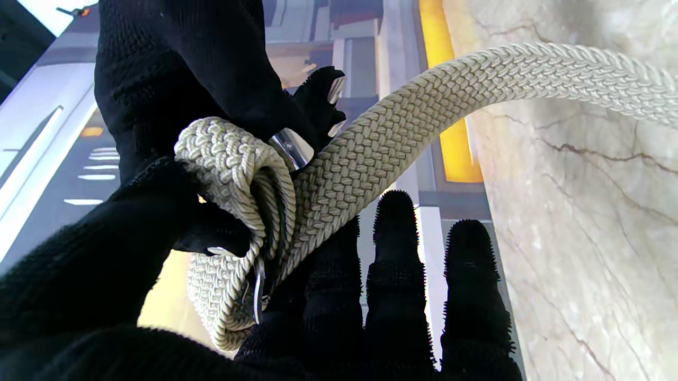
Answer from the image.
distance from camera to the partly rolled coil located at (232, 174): 7.9cm
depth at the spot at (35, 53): 173.2cm
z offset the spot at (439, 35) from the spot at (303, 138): 57.8cm
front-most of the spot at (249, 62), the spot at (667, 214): The spot at (249, 62)
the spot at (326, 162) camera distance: 10.5cm
